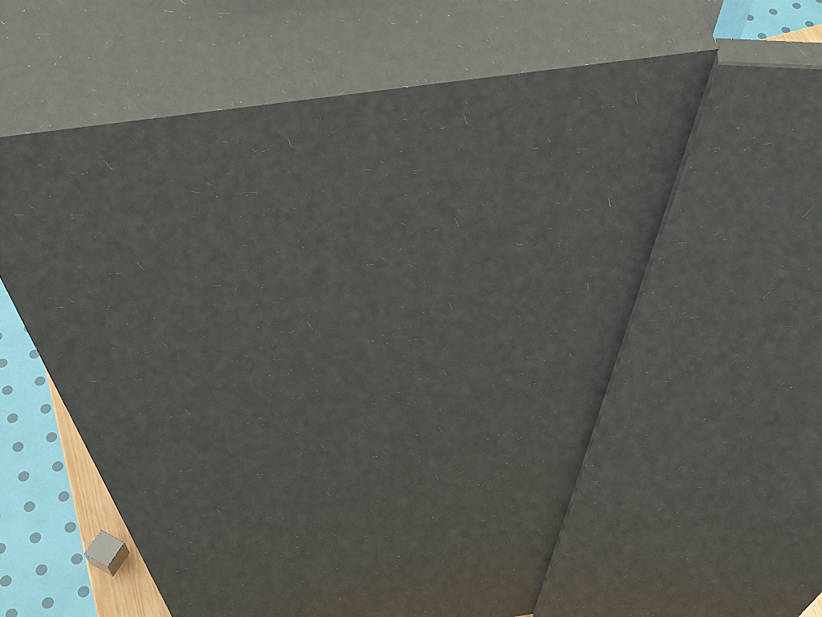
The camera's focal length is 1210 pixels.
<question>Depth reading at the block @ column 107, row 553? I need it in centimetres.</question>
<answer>106.6cm.</answer>
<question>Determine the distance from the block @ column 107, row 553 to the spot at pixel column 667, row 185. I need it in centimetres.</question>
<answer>70.6cm.</answer>
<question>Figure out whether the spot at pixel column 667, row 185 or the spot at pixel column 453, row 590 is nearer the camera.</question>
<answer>The spot at pixel column 667, row 185.</answer>
